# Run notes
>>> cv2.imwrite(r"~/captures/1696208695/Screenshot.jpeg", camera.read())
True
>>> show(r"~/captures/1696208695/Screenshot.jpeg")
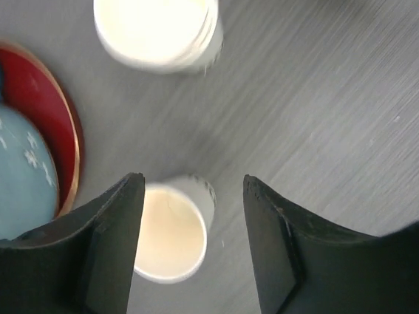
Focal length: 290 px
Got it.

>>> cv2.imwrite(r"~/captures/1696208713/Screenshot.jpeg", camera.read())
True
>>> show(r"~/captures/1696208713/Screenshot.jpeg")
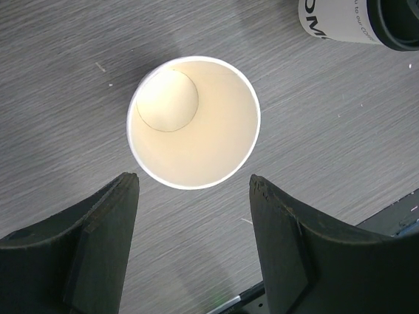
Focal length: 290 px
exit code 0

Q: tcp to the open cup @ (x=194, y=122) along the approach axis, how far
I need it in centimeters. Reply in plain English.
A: The approach-axis offset between the TCP and the open cup @ (x=194, y=122) is 11.8 centimetres.
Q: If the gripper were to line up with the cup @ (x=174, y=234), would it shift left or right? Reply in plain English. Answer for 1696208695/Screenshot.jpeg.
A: Aligning the TCP with the cup @ (x=174, y=234) requires a shift to the left.
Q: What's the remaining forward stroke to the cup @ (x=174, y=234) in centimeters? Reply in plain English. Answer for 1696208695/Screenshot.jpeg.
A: Counting only the direction the gripper points, the cup @ (x=174, y=234) is ahead of the jaw tips by 5.2 centimetres.
